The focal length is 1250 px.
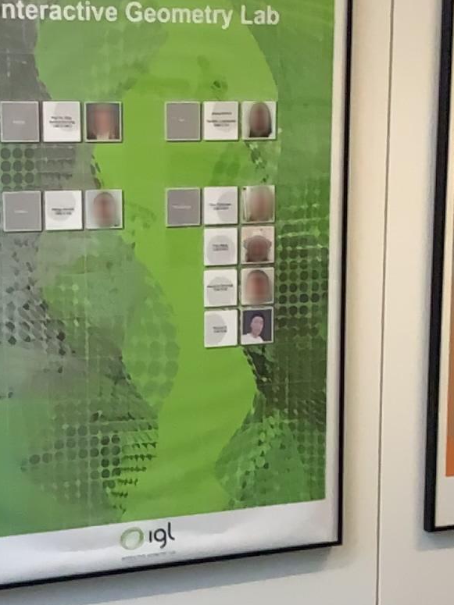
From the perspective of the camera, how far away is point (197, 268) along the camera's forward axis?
255cm

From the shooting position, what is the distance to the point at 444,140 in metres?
2.78

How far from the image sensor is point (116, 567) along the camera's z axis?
2.55 metres

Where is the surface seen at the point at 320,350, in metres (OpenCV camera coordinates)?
(0.20, 0.10, 2.70)

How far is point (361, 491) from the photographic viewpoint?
2.81 m

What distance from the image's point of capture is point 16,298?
7.87 feet

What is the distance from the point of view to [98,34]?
95.1 inches

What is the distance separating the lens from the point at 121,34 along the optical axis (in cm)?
244

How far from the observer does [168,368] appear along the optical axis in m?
2.55

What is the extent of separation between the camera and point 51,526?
8.16 feet
